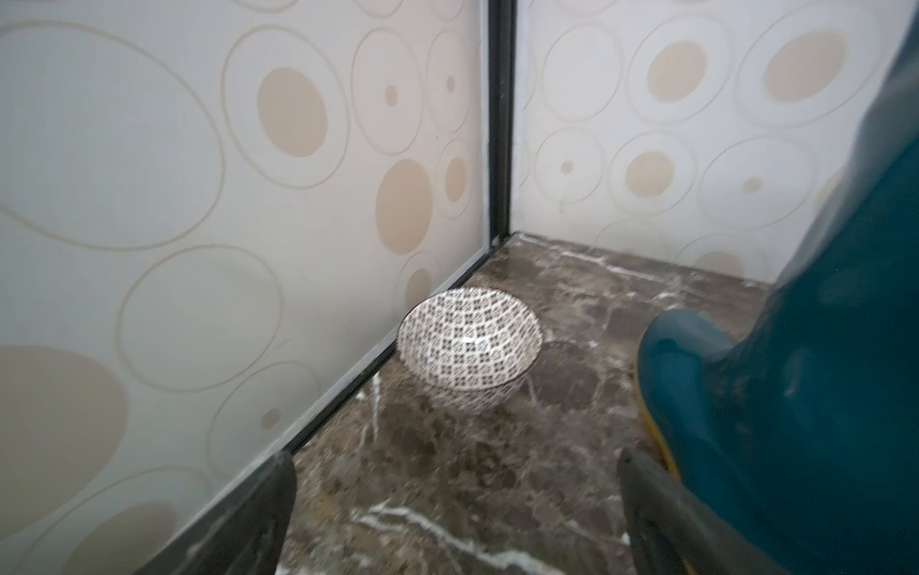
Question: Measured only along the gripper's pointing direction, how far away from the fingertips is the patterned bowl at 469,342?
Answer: Close to 7.7 in.

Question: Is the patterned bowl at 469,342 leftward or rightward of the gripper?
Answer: I'd say right.

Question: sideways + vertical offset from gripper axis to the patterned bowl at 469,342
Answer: Move 0.5 in to the right and 3.9 in down.

